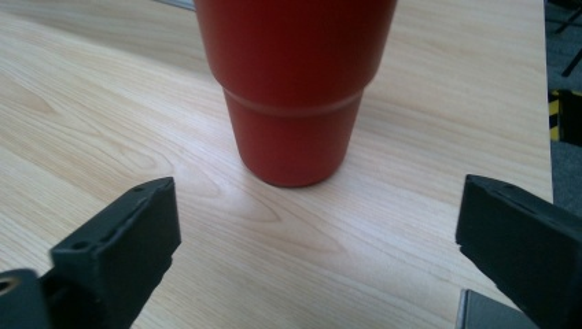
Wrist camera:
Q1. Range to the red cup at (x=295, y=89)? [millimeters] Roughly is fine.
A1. about 118 millimeters

